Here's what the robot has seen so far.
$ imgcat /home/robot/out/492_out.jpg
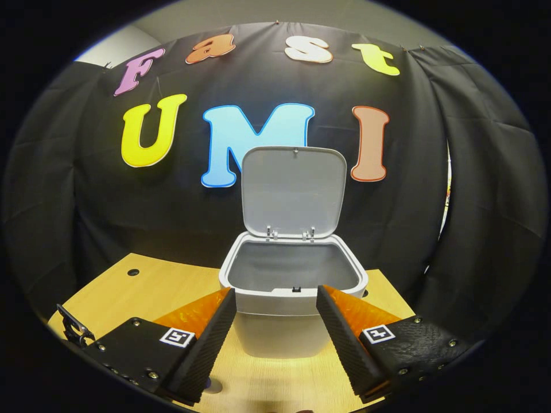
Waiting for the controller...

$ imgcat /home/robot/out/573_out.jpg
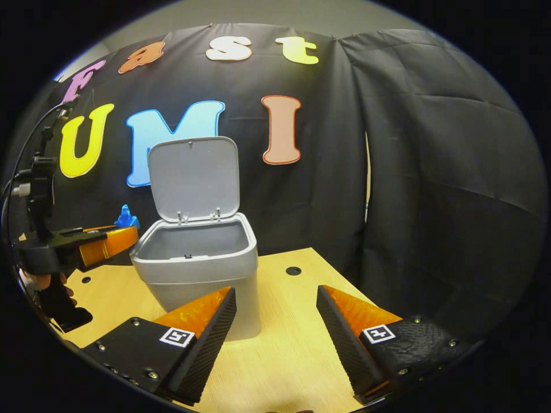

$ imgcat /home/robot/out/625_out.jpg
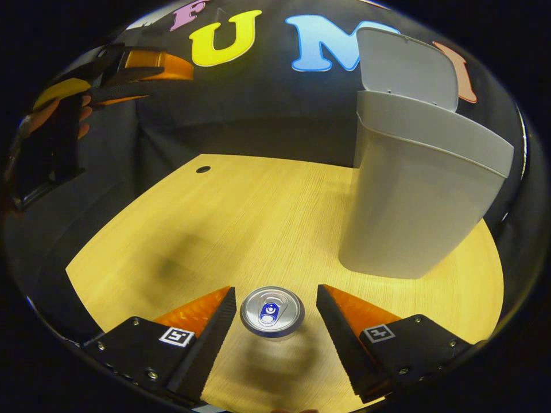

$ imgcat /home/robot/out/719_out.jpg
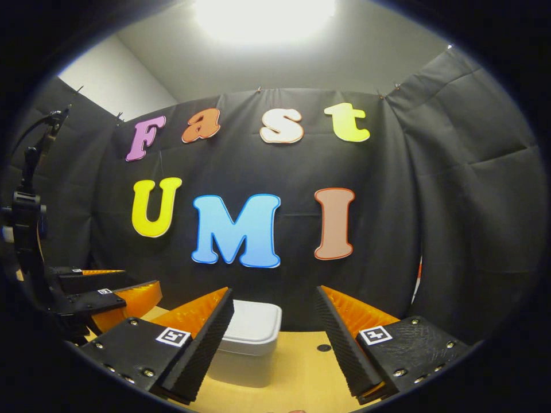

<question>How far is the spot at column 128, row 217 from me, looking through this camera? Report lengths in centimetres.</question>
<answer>68.4 centimetres</answer>
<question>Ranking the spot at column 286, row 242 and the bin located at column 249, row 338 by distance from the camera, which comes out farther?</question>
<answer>The spot at column 286, row 242</answer>
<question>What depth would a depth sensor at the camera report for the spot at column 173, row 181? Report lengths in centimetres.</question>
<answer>70.6 centimetres</answer>
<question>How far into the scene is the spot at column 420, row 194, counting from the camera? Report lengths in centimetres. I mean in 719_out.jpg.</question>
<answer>55.4 centimetres</answer>
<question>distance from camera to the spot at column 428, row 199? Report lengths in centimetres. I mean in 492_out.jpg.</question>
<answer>52.4 centimetres</answer>
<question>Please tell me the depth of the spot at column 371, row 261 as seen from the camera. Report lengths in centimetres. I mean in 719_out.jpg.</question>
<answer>61.1 centimetres</answer>
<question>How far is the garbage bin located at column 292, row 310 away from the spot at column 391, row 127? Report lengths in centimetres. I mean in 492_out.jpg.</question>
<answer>68.0 centimetres</answer>
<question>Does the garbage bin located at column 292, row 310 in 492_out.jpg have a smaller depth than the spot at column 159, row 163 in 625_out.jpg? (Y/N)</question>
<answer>Y</answer>
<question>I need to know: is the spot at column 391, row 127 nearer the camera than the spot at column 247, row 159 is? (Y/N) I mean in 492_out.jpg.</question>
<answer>N</answer>
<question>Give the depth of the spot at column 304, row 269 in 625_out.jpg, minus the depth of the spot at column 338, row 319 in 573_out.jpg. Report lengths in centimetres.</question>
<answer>21.6 centimetres</answer>
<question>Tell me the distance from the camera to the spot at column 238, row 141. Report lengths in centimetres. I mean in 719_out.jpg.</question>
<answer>74.0 centimetres</answer>
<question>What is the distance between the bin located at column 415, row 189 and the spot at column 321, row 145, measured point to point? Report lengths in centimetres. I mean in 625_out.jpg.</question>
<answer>43.0 centimetres</answer>
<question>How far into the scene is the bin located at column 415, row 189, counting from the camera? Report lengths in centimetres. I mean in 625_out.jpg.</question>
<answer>15.4 centimetres</answer>
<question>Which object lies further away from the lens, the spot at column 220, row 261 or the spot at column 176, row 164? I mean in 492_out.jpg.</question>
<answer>The spot at column 220, row 261</answer>
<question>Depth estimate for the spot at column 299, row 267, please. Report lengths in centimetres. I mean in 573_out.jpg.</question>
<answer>62.4 centimetres</answer>
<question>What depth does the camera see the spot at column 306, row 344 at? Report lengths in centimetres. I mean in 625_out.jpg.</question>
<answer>19.3 centimetres</answer>
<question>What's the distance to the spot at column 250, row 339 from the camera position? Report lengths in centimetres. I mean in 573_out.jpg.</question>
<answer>30.8 centimetres</answer>
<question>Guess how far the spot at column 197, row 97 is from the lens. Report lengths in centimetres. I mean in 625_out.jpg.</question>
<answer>51.8 centimetres</answer>
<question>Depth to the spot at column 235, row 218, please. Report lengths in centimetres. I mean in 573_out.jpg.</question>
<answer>38.9 centimetres</answer>
